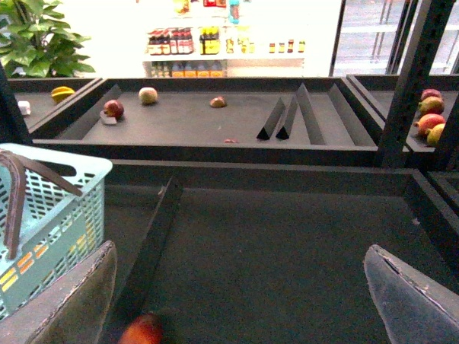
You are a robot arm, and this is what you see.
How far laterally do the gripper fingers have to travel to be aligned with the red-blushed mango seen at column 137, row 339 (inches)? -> left: 4.7
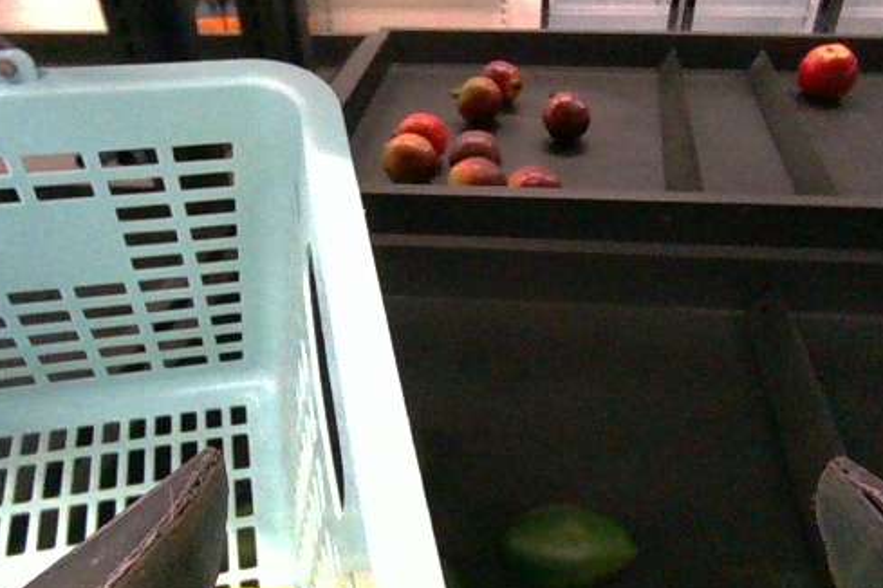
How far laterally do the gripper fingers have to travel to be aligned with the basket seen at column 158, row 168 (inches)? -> left: 5.6
